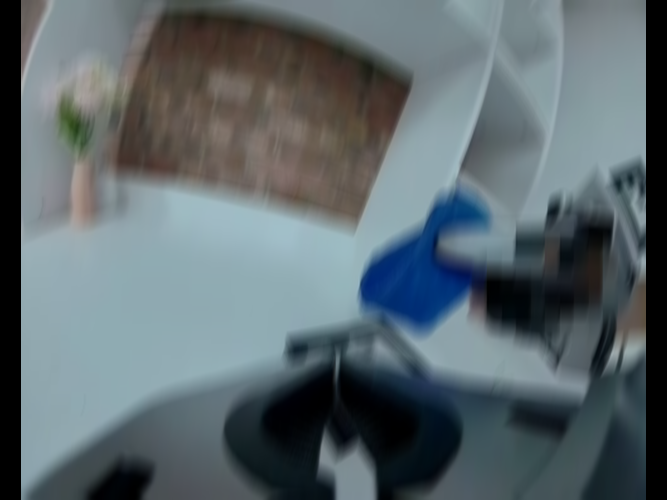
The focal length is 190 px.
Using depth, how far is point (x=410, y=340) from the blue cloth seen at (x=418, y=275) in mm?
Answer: 179
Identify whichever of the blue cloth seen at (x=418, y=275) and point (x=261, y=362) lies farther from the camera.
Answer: point (x=261, y=362)
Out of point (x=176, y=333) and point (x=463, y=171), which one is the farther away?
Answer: point (x=463, y=171)
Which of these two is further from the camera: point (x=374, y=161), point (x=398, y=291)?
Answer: point (x=374, y=161)
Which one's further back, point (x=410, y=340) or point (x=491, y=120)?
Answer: point (x=491, y=120)
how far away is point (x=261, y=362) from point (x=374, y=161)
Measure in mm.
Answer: 545
